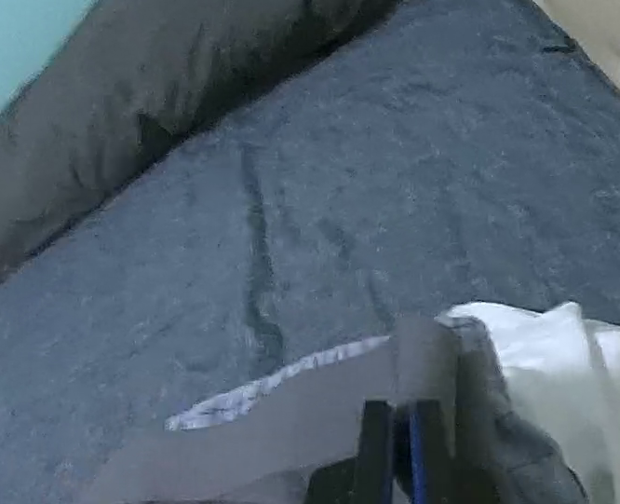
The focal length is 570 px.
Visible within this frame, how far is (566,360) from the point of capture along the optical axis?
0.262 m

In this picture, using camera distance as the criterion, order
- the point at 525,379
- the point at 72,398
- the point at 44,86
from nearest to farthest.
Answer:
the point at 525,379 → the point at 72,398 → the point at 44,86

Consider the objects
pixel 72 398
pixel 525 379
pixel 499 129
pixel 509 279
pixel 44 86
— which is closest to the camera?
pixel 525 379

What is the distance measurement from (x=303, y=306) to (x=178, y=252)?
22.8cm

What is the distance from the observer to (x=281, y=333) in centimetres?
54.2

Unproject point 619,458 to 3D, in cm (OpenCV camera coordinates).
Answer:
(13.3, 9.2, 21.2)

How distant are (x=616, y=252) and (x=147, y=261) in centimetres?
56.4

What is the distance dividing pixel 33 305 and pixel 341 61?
607mm

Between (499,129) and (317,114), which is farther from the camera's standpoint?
(317,114)

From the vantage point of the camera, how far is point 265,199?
674mm

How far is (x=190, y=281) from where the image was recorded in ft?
2.159

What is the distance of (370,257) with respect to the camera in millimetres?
532

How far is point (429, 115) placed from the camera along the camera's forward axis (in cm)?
58.1

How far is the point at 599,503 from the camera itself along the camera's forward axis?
0.202 metres

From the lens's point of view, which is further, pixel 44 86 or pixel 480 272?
pixel 44 86

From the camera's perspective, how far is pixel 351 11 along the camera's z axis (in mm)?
689

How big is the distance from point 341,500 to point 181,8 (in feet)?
2.531

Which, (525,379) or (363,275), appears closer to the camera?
(525,379)

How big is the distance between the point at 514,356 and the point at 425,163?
0.992ft

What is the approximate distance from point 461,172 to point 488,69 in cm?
13.2

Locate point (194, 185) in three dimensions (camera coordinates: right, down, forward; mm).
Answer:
(-160, -90, 767)

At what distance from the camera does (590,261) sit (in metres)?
0.384

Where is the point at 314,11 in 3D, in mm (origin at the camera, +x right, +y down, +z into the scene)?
(-2, -306, 684)
